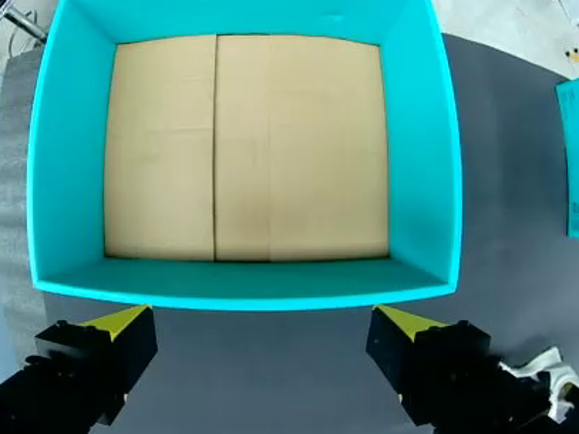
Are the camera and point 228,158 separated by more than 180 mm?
Yes
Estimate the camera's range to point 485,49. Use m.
Approximately 0.36 m.
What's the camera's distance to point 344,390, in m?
Around 0.37 m.
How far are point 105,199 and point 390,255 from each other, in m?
That's roughly 0.36 m.
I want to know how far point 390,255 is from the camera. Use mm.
354 mm from the camera.
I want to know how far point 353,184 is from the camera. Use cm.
The camera is 35 cm from point 353,184.
